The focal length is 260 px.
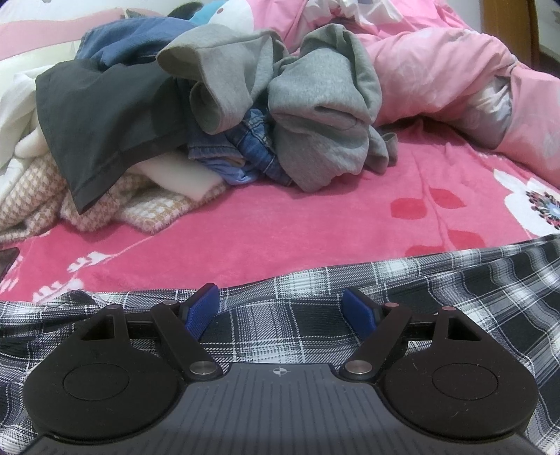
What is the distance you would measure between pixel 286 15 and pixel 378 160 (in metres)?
0.388

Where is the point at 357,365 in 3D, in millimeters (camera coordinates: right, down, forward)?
(20, 36, 61)

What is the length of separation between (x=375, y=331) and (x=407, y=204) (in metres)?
0.211

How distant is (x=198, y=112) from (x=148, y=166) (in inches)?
2.80

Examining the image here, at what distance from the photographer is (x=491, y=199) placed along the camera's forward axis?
0.256 metres

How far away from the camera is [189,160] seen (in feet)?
0.795

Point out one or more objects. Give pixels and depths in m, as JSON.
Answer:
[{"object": "grey sweatshirt", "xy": [326, 116], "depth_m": 0.228}, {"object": "pink quilt", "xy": [438, 70], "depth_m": 0.344}, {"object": "pink flowered blanket", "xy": [280, 228], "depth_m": 0.224}, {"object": "black-and-white plaid garment", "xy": [455, 298], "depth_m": 0.137}, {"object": "dark garment", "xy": [95, 123], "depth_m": 0.174}]

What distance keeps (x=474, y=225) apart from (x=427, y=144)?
9.92 inches

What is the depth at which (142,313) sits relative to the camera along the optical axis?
0.282 ft

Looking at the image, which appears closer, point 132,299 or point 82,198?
point 132,299

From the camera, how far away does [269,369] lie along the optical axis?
0.061 m

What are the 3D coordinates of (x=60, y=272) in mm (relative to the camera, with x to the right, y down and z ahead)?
(-192, 37, 164)

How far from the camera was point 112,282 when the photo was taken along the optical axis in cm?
15.6

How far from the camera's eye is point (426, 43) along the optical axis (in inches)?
13.32

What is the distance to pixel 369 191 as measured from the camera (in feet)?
0.904

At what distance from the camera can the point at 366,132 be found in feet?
0.815

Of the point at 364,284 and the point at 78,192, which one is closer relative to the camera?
the point at 364,284

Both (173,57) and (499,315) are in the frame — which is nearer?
(499,315)
